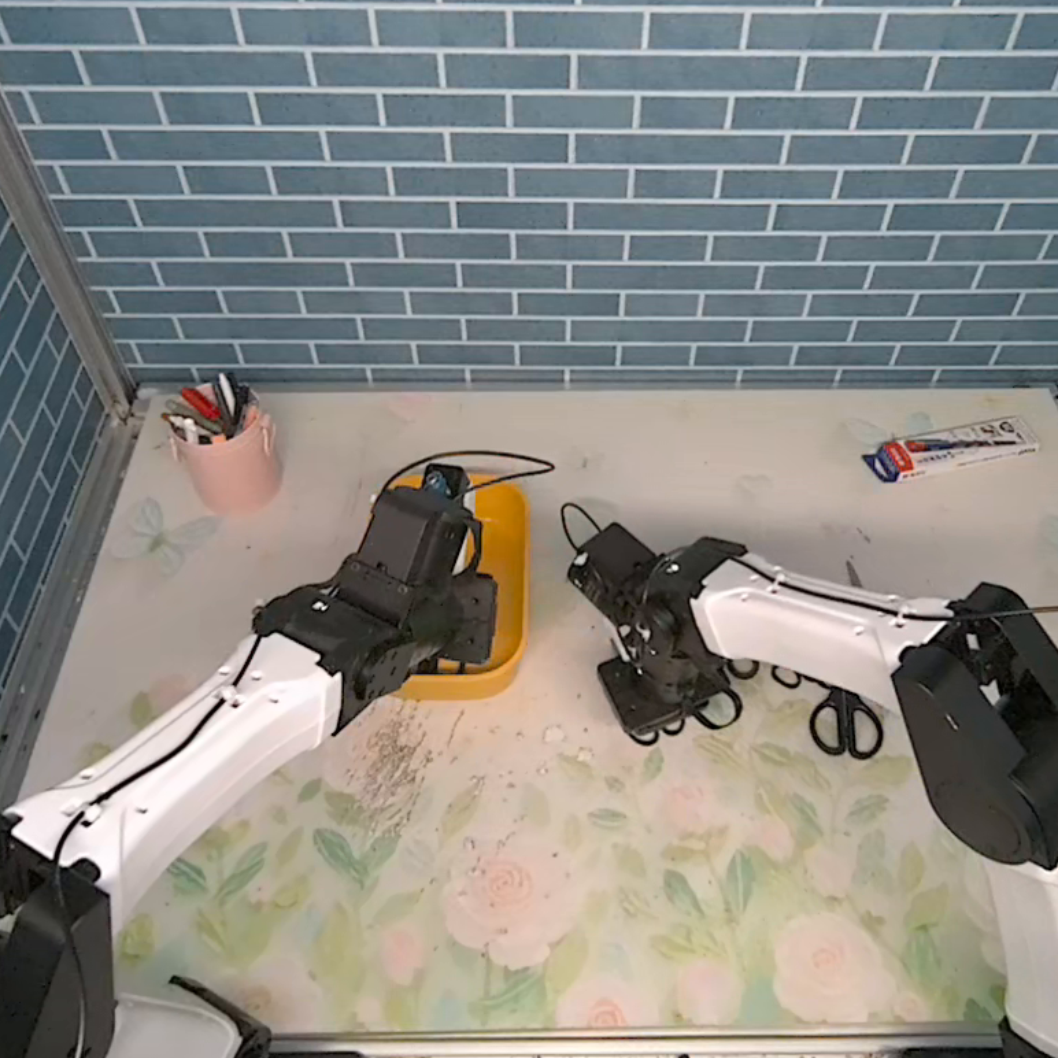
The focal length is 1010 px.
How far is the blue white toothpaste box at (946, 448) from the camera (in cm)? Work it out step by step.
Endpoints: (867, 464), (1025, 433)
Actual span ~ 19.4 cm
Apparent span = sqrt((1025 - 867)**2 + (464 - 433)**2) = 161 px
Distance from the camera = focal length * actual span / apparent span = 1010 * 19.4 / 161 = 121.7 cm
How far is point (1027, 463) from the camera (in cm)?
116.7
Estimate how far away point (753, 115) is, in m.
0.99
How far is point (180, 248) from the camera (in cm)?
111.4
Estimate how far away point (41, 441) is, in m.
1.10
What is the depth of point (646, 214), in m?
1.07
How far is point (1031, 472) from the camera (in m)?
1.17
